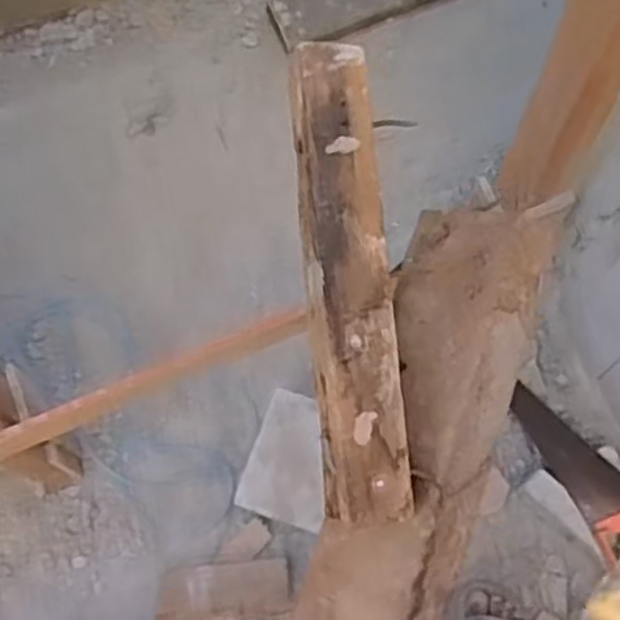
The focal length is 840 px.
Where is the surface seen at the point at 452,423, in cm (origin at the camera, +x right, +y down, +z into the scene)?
(7.6, 6.0, 44.2)

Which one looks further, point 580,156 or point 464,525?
point 580,156

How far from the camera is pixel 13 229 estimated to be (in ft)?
5.258

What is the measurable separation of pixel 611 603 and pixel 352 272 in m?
0.194

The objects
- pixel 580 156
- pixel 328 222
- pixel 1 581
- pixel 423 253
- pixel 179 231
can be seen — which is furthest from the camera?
pixel 179 231

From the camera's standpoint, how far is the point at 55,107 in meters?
1.686

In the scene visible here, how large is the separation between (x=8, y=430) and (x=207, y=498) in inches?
17.55

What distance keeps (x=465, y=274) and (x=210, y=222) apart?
1.213m

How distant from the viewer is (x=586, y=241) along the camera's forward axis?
1238 mm

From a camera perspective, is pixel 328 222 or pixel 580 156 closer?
pixel 328 222

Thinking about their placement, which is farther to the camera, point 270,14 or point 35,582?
point 270,14

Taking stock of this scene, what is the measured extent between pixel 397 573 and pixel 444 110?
58.39 inches

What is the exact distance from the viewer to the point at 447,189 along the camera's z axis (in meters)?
1.496

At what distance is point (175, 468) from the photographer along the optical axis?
4.757 feet

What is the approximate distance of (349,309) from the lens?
16.18 inches

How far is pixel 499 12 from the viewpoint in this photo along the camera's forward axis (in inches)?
66.51

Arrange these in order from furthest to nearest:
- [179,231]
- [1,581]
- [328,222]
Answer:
[179,231] → [1,581] → [328,222]

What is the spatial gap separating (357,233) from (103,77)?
1.431m

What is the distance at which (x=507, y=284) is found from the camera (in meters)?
0.448

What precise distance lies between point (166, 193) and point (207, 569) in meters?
0.714

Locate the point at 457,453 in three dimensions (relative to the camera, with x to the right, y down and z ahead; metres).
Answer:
(0.078, 0.076, 0.440)

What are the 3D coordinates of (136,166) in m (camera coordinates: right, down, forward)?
(-0.341, -0.283, 1.654)

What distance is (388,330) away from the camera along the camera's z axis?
415 millimetres
